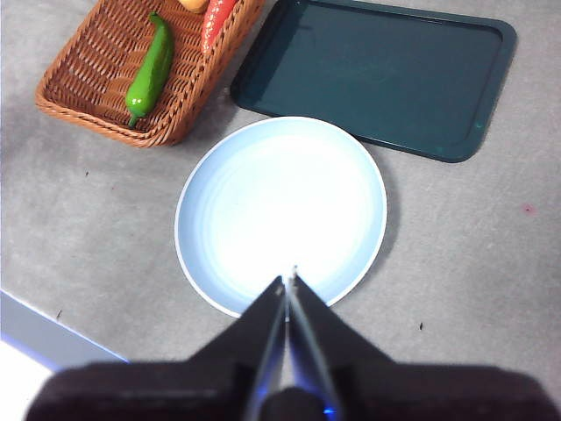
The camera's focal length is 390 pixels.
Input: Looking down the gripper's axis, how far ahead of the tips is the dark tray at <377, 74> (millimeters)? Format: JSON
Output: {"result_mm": 330}
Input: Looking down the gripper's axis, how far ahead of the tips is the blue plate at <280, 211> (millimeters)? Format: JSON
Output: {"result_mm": 253}
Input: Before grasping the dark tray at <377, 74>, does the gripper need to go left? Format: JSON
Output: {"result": false}
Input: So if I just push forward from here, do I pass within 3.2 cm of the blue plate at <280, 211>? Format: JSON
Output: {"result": false}
